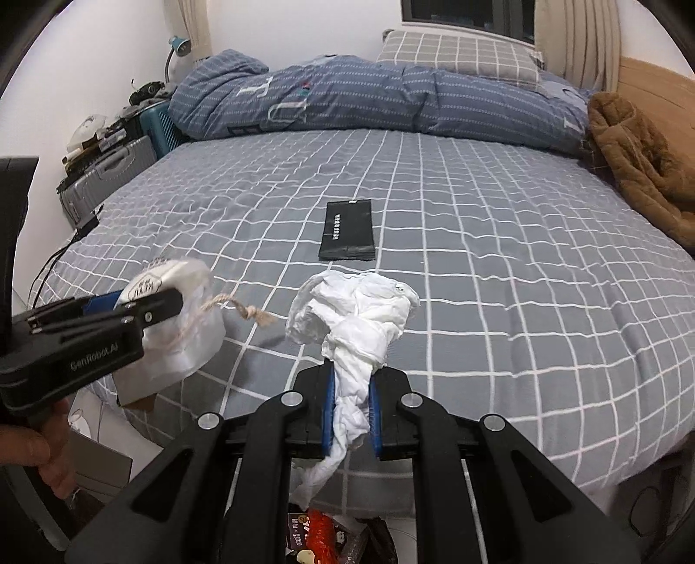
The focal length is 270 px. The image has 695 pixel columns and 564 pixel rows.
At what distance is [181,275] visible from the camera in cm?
15.2

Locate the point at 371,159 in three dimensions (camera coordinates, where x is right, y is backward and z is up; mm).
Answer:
(36, -518, 257)

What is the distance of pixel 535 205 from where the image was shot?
35.9 cm

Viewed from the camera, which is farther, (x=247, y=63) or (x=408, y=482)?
(x=247, y=63)

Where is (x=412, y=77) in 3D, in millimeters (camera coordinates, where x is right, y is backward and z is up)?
(172, -601, 603)

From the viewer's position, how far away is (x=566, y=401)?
5.82 inches

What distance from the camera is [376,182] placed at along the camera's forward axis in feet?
1.374

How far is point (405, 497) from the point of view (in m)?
0.134

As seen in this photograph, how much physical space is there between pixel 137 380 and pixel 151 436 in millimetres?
119

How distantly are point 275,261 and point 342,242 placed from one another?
0.078m

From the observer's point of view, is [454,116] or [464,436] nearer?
[464,436]

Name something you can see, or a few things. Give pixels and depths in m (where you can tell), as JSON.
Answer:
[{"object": "crumpled white tissue", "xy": [355, 316], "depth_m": 0.107}, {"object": "blue striped duvet", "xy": [370, 100], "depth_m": 0.649}, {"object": "brown jacket", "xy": [638, 161]}]

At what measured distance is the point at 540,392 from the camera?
158mm

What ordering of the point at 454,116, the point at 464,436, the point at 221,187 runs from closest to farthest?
the point at 464,436 < the point at 221,187 < the point at 454,116

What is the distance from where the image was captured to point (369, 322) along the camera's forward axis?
10.5cm

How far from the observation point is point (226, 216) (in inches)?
14.46

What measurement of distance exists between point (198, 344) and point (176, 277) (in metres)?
0.048

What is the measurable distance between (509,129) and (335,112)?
0.538 m
